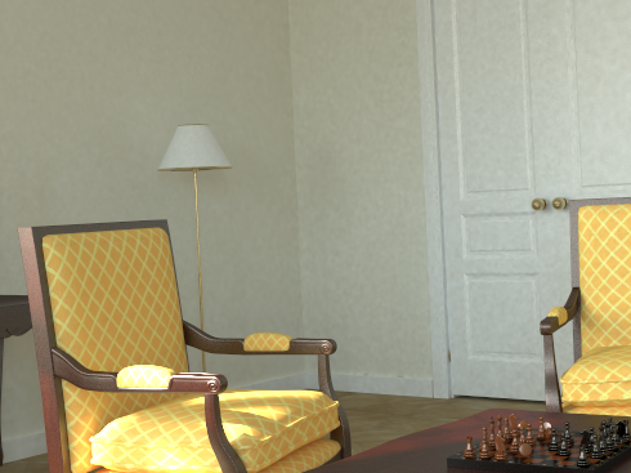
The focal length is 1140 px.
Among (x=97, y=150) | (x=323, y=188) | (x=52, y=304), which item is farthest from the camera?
(x=323, y=188)

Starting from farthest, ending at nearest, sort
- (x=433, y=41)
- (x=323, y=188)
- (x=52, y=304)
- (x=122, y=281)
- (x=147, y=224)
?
(x=323, y=188) → (x=433, y=41) → (x=147, y=224) → (x=122, y=281) → (x=52, y=304)

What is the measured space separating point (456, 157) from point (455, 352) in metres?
1.08

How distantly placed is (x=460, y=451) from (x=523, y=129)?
3561mm

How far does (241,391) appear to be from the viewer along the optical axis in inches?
132

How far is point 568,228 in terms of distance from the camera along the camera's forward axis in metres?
5.85

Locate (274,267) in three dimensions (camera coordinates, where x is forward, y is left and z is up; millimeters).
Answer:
(6860, 237, -183)

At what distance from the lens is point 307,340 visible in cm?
351

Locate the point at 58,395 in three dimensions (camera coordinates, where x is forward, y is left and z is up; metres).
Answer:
(3.11, 0.67, -0.42)

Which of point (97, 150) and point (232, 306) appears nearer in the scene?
point (97, 150)

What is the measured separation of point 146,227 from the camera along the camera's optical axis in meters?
3.60

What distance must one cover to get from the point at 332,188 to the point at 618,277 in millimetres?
3007

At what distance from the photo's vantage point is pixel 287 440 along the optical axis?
10.1 ft

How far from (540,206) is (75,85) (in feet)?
7.94

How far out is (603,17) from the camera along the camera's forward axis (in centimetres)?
566

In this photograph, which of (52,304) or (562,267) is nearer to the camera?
(52,304)

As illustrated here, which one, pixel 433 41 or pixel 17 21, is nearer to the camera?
pixel 17 21

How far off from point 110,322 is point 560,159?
3228 mm

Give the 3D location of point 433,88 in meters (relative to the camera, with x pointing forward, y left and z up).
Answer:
(6.32, -0.66, 0.83)

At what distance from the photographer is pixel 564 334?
5895 millimetres

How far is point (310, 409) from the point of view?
325 centimetres

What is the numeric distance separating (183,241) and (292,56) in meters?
1.44

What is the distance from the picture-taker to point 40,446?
5567 mm
